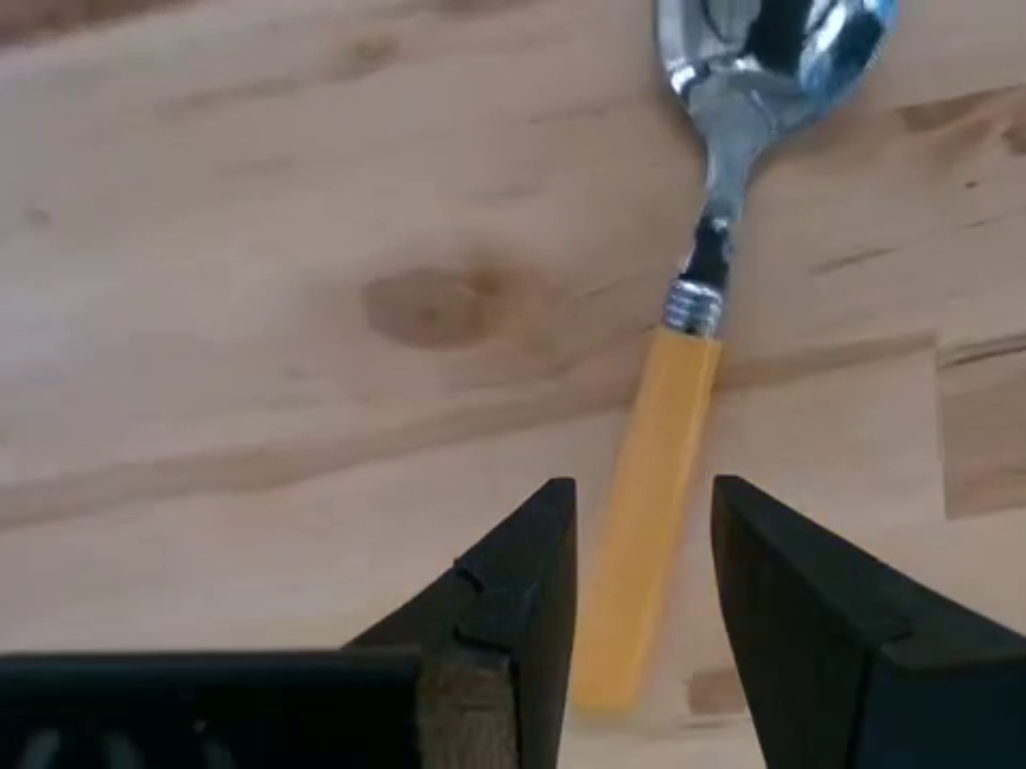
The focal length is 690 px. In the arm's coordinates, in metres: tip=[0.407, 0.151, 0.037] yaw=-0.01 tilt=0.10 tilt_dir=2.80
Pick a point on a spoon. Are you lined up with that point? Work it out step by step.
Spoon: at (766, 60)
Going straight down, the gripper lands at: (650, 414)
Gap right in the image ≈ 0.018 m
Gap up in the image ≈ 0.068 m
Image right, in the arm's axes = (cos(yaw), sin(yaw)) = (cos(-0.01), sin(-0.01)) = (1.000, -0.010)
Image up, in the arm's axes = (-sin(yaw), cos(yaw)) = (0.010, 1.000)
Move = gap right * image right + gap up * image up = 0.018 * (1.000, -0.010) + 0.068 * (0.010, 1.000) = (0.019, 0.068) m
New position = tip + move = (0.407, 0.151) + (0.019, 0.068) = (0.426, 0.219) m
Distance to move = sqrt(0.019^2 + 0.068^2) = 0.071 m
Lined up (within 0.02 m)? 0.071 >= 0.02, so no
